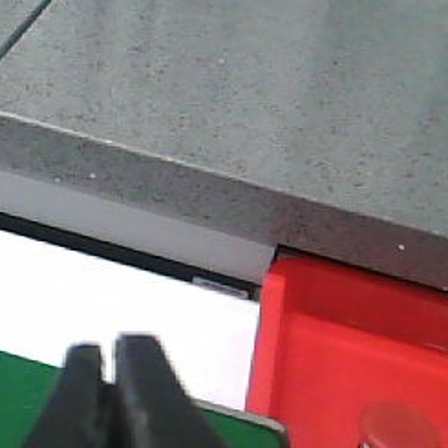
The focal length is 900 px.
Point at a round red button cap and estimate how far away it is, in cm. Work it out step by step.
Location: (401, 439)
Edges: (361, 437), (437, 437)
Apparent span = 437 − 361 = 76 px
Actual span ≈ 3.6 cm
Depth = focal length × actual span / apparent span = 900 × 3.6 / 76 = 42.6 cm
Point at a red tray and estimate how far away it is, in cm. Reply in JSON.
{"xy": [350, 339], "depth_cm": 58.5}
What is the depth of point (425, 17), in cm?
86.0
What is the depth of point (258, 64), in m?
0.70
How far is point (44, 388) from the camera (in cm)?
41.9
